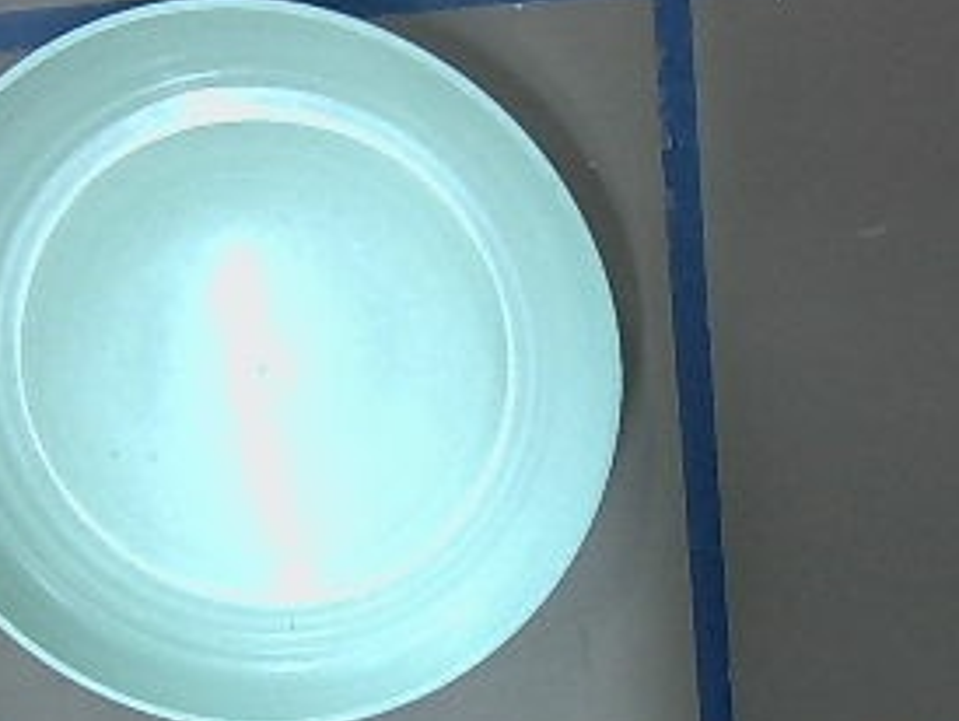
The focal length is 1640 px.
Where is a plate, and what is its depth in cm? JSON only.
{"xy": [253, 351], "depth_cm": 44.8}
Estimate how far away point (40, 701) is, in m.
0.484
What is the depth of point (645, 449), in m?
0.462
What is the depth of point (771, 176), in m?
0.442
